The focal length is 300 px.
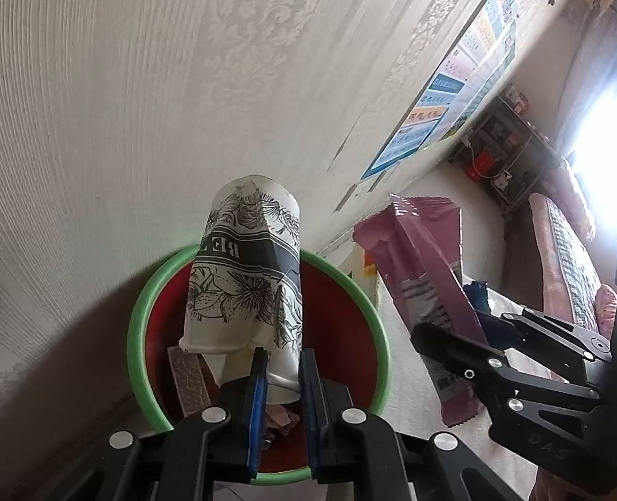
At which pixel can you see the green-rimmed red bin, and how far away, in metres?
(137, 337), 0.195 metres

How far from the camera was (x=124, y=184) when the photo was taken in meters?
0.16

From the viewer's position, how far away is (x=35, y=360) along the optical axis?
0.17m

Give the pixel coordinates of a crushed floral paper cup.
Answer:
(244, 269)

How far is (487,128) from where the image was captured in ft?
6.67

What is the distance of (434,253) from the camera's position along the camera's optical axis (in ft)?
0.50

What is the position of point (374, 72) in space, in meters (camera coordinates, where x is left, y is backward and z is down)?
(-0.077, -0.288, -0.200)

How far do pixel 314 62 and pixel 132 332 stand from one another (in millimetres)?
256

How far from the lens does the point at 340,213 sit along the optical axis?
0.71 meters

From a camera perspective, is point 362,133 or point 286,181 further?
point 362,133

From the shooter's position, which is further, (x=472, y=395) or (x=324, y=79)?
(x=324, y=79)

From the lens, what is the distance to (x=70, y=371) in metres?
0.23

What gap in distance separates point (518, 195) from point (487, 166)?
358 millimetres

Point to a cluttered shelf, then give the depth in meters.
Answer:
(507, 152), 1.995 meters

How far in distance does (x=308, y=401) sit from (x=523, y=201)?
259.1cm

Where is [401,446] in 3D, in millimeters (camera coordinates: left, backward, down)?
(-27, -66, 52)

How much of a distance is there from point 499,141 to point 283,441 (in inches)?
103.33

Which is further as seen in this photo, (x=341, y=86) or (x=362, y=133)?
(x=362, y=133)

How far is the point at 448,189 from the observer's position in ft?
5.97

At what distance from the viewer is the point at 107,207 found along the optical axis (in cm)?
15.5
